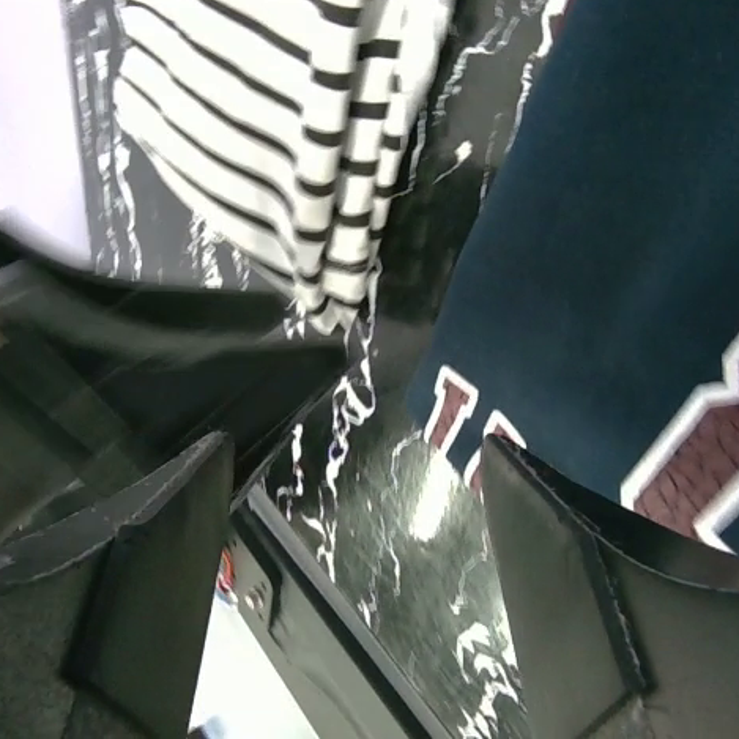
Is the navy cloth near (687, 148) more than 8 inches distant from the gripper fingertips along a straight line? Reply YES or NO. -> NO
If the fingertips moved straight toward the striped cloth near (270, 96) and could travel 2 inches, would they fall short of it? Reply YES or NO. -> YES
